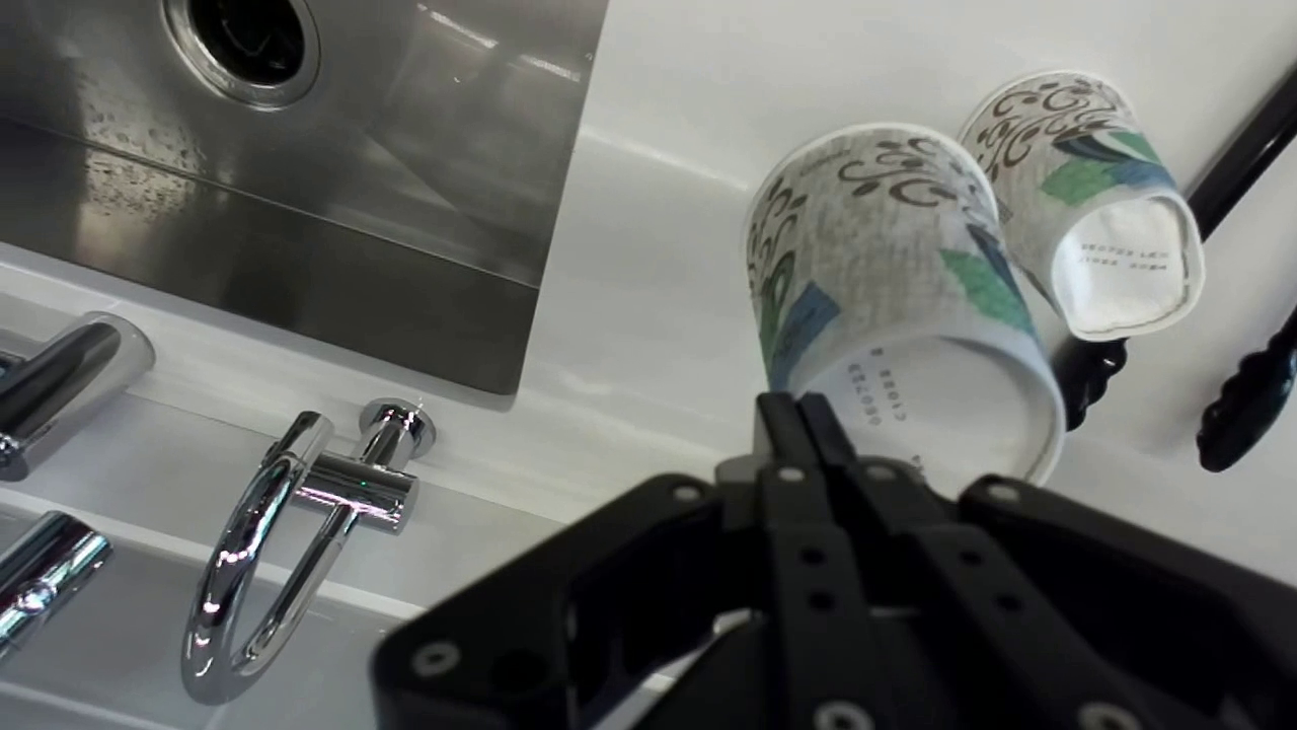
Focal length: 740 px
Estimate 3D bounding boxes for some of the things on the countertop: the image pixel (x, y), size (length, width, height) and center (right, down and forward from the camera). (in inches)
- patterned paper cup: [1088, 209]; [3.0, 2.4, 4.4]; [7.2, -2.9, 12.8] in

